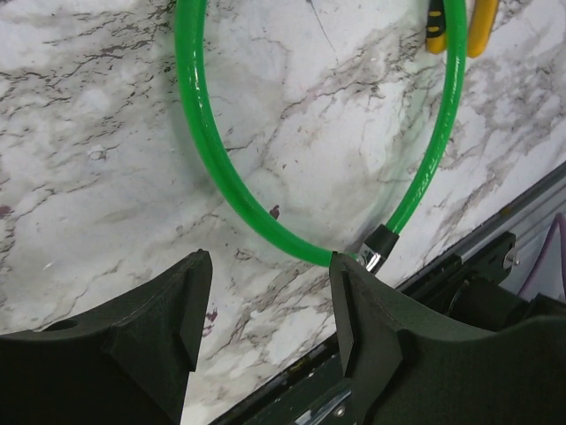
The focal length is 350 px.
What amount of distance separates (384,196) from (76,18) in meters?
0.22

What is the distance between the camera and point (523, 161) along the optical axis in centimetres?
37.2

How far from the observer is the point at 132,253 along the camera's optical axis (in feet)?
0.60

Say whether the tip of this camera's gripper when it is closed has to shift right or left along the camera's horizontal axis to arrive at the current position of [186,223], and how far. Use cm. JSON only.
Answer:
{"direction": "left", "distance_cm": 4.9}

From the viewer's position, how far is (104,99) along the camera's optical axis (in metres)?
0.15

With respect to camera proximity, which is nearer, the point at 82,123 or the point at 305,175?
the point at 82,123

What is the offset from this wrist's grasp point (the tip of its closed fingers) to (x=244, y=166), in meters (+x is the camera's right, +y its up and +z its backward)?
(-0.017, 0.047, -0.049)

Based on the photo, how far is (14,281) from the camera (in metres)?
0.16

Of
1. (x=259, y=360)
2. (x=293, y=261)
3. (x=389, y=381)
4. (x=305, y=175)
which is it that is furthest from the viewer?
(x=259, y=360)

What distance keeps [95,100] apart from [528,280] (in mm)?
576

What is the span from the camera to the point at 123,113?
0.514 feet

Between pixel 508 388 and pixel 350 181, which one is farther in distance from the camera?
pixel 350 181

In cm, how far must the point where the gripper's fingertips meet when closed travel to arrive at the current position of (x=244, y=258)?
7.6

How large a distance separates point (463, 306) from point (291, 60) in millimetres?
309

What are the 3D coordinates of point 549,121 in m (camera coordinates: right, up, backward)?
(0.284, 0.102, -0.370)

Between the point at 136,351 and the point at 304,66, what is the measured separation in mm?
171

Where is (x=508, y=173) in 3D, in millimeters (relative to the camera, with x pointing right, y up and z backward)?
(237, 46, -365)

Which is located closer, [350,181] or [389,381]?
[389,381]

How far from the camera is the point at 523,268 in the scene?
0.48 metres

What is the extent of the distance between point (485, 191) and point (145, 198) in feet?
1.07

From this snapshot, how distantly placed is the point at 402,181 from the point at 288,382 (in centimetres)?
19.9

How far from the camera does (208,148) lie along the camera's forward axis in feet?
0.53

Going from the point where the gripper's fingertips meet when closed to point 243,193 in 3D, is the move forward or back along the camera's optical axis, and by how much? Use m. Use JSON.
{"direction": "forward", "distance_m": 0.027}

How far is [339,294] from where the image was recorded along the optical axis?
12.7 cm

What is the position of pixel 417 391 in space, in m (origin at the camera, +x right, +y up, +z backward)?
(0.023, -0.030, -0.059)

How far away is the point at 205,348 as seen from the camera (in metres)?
0.23

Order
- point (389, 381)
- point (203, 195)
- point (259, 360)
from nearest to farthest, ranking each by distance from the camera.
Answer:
point (389, 381) → point (203, 195) → point (259, 360)
